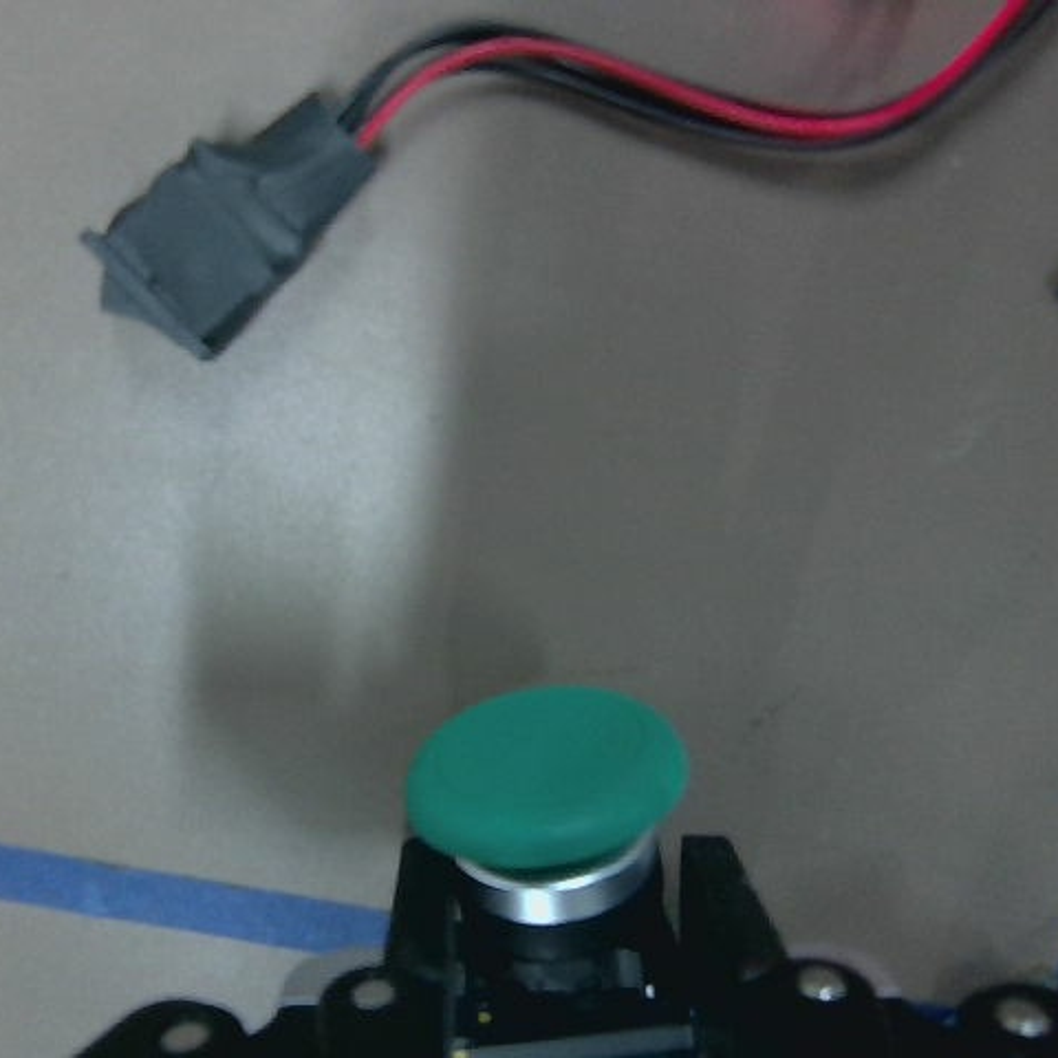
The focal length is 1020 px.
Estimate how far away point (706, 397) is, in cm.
15.4
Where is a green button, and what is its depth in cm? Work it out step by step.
Position in the image: (549, 776)
Edges: (408, 779), (686, 779)
Size in the image = 686 - 408 = 278 px
True size ≈ 3.7 cm
Distance = focal length * true size / size in the image = 1020 * 3.7 / 278 = 13.6 cm
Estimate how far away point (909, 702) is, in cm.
16.7
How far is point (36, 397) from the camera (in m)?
0.150
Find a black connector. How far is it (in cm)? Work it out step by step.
Position in the image: (230, 219)
Edges: (129, 316), (332, 114)
Size in the image = sqrt((332 - 129)^2 + (316 - 114)^2) = 286 px
True size ≈ 3.7 cm
Distance = focal length * true size / size in the image = 1020 * 3.7 / 286 = 13.2 cm
